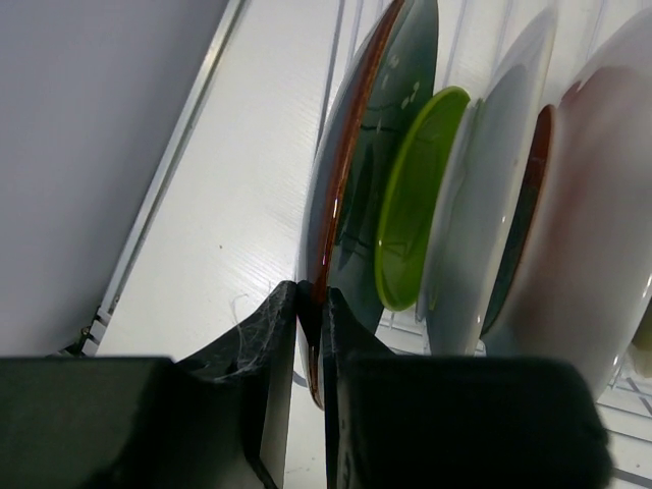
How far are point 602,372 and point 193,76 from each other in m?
0.395

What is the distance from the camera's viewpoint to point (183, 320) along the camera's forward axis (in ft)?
1.396

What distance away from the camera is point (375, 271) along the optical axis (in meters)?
0.221

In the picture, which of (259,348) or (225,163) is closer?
(259,348)

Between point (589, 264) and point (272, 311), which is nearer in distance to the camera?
point (272, 311)

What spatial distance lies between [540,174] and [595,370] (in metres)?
0.079

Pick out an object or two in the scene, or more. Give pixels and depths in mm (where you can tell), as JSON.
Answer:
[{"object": "lime green plate", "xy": [413, 204]}, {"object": "end plate", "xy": [382, 153]}, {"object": "pale plate", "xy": [479, 183], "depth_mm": 144}]

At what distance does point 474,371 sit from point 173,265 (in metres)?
0.418

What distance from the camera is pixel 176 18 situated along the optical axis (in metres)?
0.342

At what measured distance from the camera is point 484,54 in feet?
1.019

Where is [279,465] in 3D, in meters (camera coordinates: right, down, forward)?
(-0.013, 0.059, 0.108)

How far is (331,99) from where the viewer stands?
345 mm

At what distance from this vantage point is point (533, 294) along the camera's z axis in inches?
6.12

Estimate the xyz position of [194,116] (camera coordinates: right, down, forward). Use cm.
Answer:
(-12.7, -12.6, 38.2)

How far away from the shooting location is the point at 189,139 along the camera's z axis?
15.26 inches

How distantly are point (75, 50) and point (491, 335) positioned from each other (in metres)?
0.332

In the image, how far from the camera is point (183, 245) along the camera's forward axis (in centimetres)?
40.8
